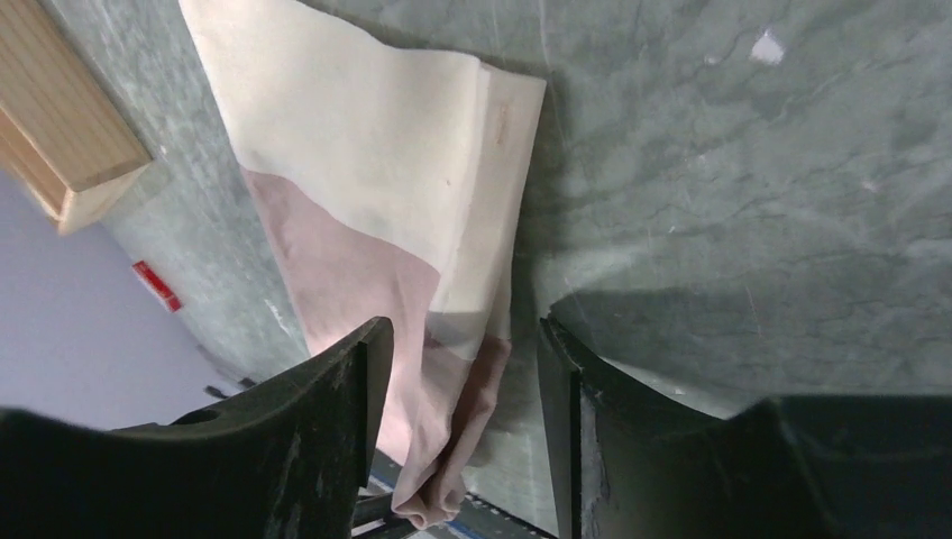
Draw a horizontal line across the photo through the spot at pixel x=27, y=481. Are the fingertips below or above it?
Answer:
The fingertips appear above the spot at pixel x=27, y=481 in the photo.
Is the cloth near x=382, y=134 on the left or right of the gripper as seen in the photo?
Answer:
The cloth near x=382, y=134? left.
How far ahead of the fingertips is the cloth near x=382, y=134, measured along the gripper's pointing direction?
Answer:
It's 1.6 in.
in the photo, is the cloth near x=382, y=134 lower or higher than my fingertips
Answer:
The cloth near x=382, y=134 is higher in the photo.
